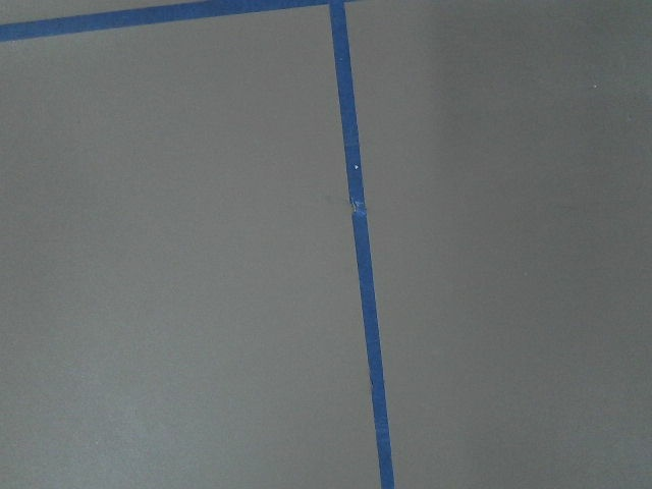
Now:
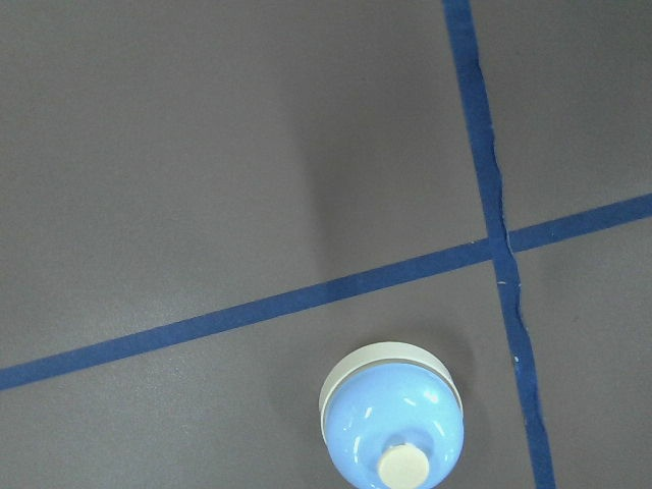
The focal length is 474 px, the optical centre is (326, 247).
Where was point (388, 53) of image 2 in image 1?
[341, 447]
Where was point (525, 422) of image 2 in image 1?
out of view
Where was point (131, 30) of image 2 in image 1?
[210, 420]
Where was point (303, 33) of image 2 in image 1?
[298, 433]
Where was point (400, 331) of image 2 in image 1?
out of view
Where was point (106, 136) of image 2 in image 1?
[185, 466]
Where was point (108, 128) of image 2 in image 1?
[187, 463]
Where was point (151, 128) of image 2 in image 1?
[209, 465]
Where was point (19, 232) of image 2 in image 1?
out of view
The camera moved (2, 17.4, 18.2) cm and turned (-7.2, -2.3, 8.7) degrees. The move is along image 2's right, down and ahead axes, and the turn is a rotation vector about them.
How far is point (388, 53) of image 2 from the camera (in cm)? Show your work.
Same point in image 1: (341, 447)
Lens distortion: small
With the camera's turn undone = (341, 447) rotated by (7.2, 2.3, -8.7) degrees = (384, 375)
Parallax in y = 375 − 53 = 322 px
Pixels from centre = 375 − 247 = 128 px
Depth = (focal length × move down − pixels from centre × move ahead) / parallax = (474 × 17.4 − 128 × 18.2) / 322 = (8247.6 − 2329.6) / 322 = 5918 / 322 = 18.4 cm
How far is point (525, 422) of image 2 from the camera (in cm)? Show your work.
Same point in image 1: out of view, so can't triangulate
Estimated depth ≈ 23.0 cm
